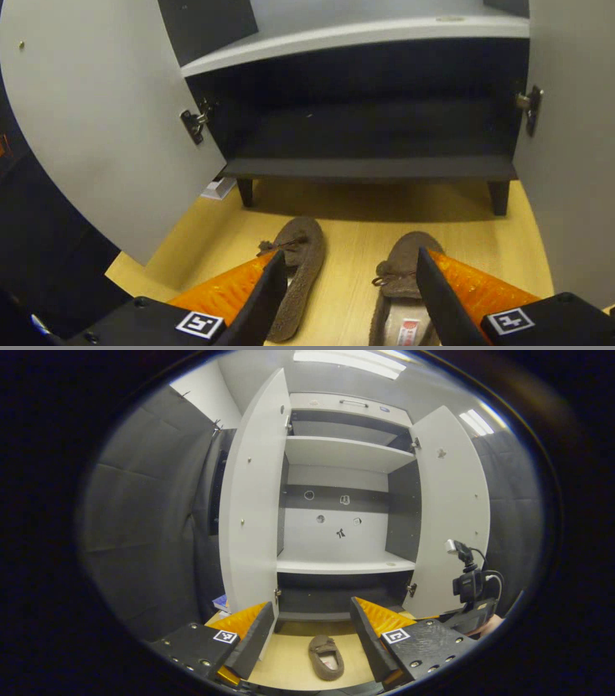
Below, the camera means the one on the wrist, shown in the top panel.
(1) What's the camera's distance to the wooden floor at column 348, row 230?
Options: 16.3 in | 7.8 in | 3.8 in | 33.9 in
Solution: 16.3 in
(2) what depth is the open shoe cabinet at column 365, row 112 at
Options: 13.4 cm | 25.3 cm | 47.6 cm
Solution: 47.6 cm
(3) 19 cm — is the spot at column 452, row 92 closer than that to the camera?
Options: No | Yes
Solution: No
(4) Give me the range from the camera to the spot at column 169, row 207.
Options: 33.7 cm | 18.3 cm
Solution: 33.7 cm
